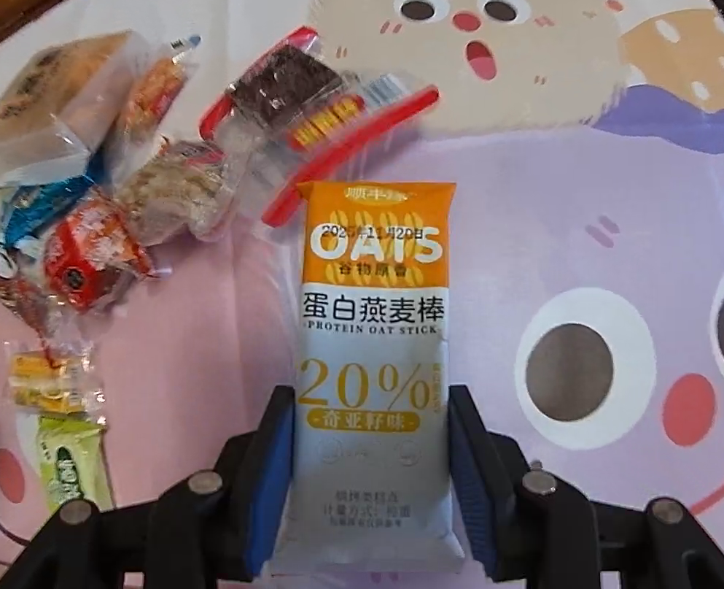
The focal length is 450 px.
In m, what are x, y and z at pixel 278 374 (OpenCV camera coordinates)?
(-0.034, 0.033, 0.178)

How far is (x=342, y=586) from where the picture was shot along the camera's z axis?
0.531 ft

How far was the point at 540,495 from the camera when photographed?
0.069m

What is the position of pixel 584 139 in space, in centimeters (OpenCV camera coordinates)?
(10.3, -7.1, 17.9)

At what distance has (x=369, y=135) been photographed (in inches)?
6.46

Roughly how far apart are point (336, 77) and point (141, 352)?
0.492 feet

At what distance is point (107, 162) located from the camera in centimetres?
19.5

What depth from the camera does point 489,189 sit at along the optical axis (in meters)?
0.180

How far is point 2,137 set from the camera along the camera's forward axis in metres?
0.151

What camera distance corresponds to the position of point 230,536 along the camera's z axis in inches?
2.60

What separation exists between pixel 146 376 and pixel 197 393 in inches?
1.10

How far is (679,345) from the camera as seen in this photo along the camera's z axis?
0.160 m

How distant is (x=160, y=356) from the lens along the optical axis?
0.185 meters

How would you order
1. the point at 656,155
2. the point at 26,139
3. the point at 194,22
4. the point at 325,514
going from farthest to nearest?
the point at 194,22
the point at 656,155
the point at 26,139
the point at 325,514

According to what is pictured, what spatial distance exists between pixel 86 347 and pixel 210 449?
0.269ft

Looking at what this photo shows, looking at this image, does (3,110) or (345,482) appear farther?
(3,110)

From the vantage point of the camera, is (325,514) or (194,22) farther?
(194,22)

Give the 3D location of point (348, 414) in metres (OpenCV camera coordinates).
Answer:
(-0.003, 0.029, 0.106)

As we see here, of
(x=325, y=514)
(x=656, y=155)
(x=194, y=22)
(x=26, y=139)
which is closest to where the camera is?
(x=325, y=514)

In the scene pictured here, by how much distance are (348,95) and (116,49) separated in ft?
0.405

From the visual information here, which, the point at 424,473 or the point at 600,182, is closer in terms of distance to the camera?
the point at 424,473

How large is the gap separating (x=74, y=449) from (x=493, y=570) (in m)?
0.187
